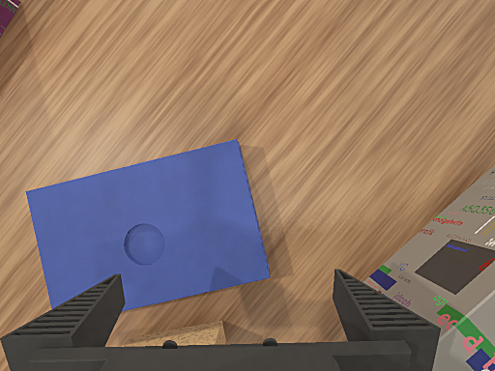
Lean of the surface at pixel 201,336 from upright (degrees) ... 0
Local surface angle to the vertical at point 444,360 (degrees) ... 90
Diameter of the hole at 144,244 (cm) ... 2.9
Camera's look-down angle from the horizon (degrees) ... 87
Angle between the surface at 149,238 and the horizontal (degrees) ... 0
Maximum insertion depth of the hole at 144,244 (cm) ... 0.3
